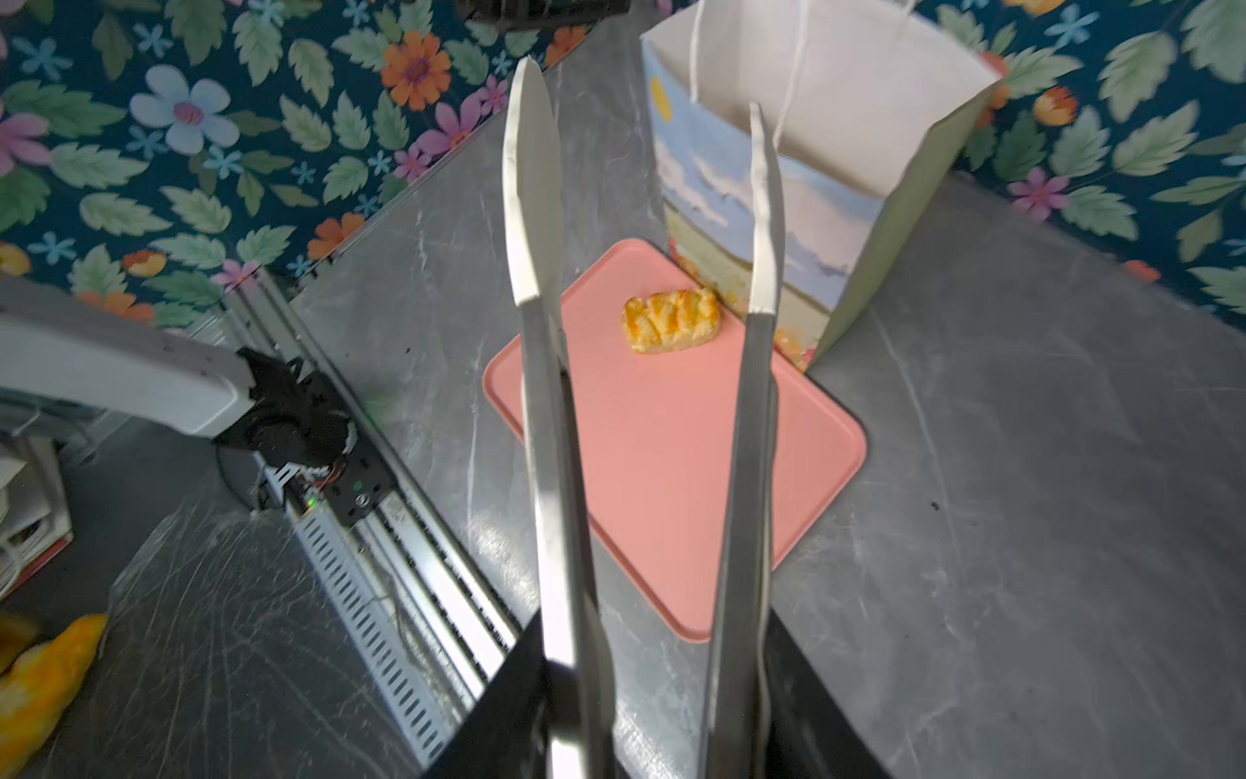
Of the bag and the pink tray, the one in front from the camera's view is the bag.
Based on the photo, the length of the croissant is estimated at 0.109 m.
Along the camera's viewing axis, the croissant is 0.484 m out.
